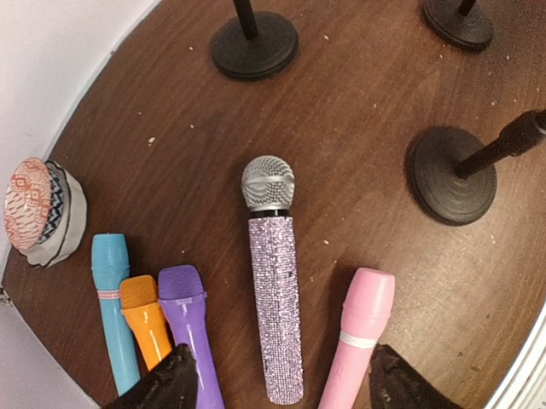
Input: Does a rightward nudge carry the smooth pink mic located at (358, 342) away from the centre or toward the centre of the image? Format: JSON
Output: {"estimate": "away from the centre"}
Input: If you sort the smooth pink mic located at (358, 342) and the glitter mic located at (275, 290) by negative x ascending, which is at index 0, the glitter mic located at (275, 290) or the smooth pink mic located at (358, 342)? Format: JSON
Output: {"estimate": "the smooth pink mic"}
